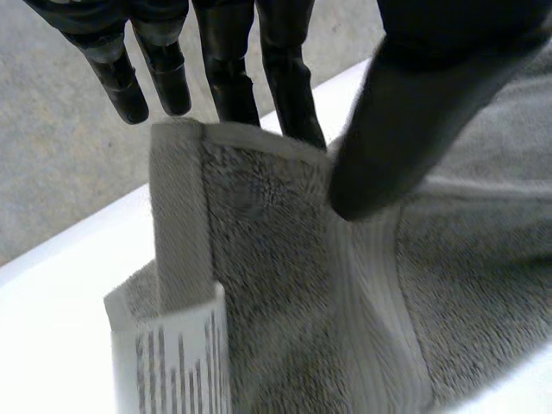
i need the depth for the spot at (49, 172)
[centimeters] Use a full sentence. The estimated depth of the spot at (49, 172) from the camera is 61.8 centimeters.
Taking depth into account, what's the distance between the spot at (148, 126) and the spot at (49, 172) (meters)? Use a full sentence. The vector from the spot at (148, 126) to the spot at (49, 172) has a length of 0.200 meters.
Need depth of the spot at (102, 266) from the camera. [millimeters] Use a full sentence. Measured from the camera, the spot at (102, 266) is 442 millimeters away.
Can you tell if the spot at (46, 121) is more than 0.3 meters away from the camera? Yes
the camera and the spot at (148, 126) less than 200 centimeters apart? Yes
